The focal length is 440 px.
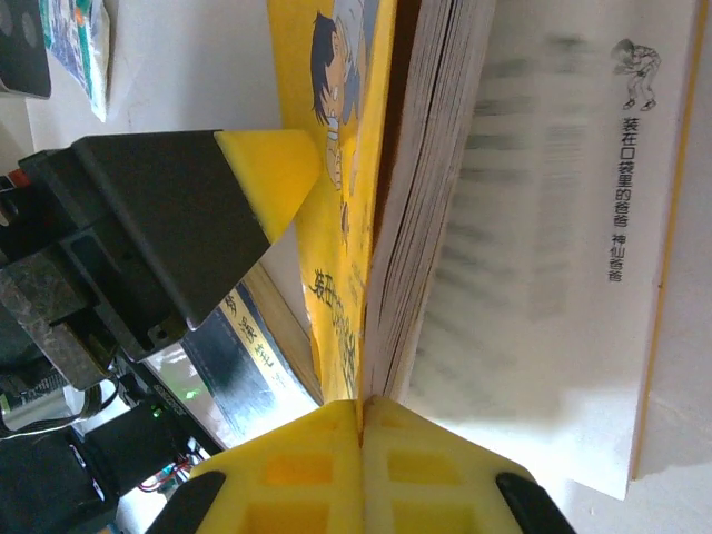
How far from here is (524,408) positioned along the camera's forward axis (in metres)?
0.166

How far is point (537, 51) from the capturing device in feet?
0.411

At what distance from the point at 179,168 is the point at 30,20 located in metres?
0.094

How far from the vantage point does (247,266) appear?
13.3 cm

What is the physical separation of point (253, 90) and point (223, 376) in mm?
189

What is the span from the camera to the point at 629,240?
0.412ft

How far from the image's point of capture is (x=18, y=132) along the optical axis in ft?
1.470

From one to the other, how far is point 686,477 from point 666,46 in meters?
0.127

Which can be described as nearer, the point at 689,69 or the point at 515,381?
the point at 689,69

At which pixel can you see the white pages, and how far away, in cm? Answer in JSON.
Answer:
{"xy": [523, 189], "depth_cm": 14.1}

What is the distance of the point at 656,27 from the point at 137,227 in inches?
5.57

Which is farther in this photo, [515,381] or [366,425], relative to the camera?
[515,381]

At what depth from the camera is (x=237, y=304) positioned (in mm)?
255

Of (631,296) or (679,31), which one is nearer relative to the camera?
(679,31)

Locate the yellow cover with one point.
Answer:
(350, 234)

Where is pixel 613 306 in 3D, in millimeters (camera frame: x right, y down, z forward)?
(80, 12, 134)

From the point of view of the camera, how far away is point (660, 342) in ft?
0.422

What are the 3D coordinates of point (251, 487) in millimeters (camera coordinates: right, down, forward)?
(-14, 31, 60)

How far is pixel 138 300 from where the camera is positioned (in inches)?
5.13
